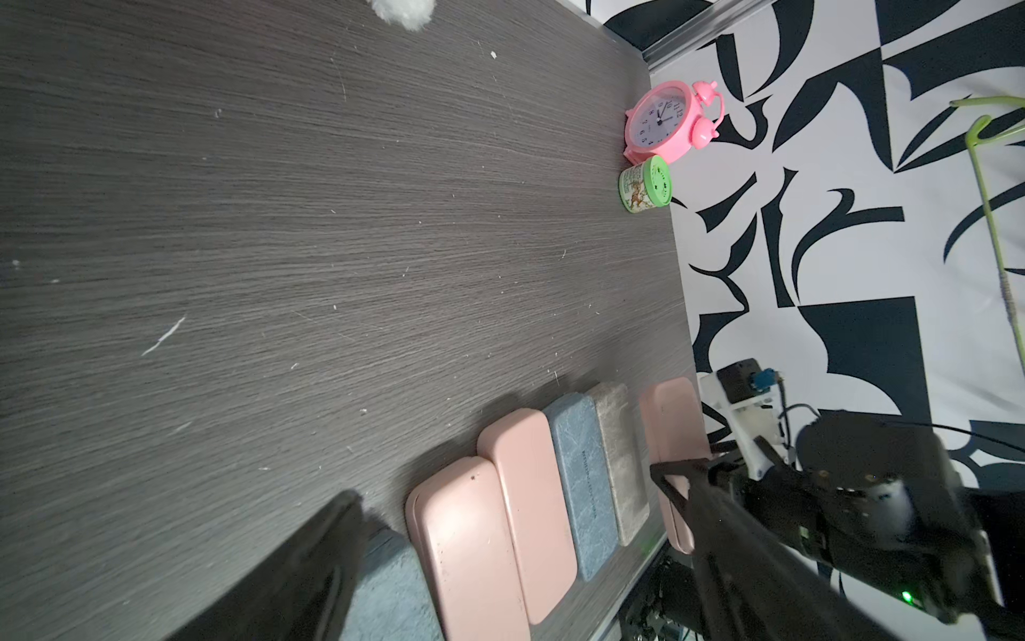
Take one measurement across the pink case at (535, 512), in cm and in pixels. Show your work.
Actual size ≈ 16.5 cm
Edge pixels: (506, 416), (561, 598)
Size in the image = √((561 − 506)² + (598 − 416)²) = 190 px
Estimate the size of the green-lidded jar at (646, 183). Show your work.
Actual size ≈ 7.5 cm
Edge pixels: (619, 190), (670, 178)
Size in the image = √((670 − 619)² + (190 − 178)²) = 52 px
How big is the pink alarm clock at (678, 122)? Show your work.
Actual size ≈ 13.1 cm
Edge pixels: (626, 122), (719, 122)
Size in the image = 719 − 626 = 93 px
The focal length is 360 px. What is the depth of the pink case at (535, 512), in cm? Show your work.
Depth = focal length × actual size / size in the image = 360 × 16.5 / 190 = 31.3 cm
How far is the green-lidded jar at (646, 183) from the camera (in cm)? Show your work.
Depth = focal length × actual size / size in the image = 360 × 7.5 / 52 = 51.9 cm
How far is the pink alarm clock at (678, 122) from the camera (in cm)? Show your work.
Depth = focal length × actual size / size in the image = 360 × 13.1 / 93 = 50.7 cm
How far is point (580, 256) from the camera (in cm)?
45.5
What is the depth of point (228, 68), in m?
0.217
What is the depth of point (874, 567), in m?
0.233
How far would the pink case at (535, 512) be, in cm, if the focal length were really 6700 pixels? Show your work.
Depth = focal length × actual size / size in the image = 6700 × 16.5 / 190 = 581.8 cm
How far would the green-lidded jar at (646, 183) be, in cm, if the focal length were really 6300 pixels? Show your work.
Depth = focal length × actual size / size in the image = 6300 × 7.5 / 52 = 908.7 cm
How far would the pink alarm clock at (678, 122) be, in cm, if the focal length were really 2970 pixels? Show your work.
Depth = focal length × actual size / size in the image = 2970 × 13.1 / 93 = 418.4 cm
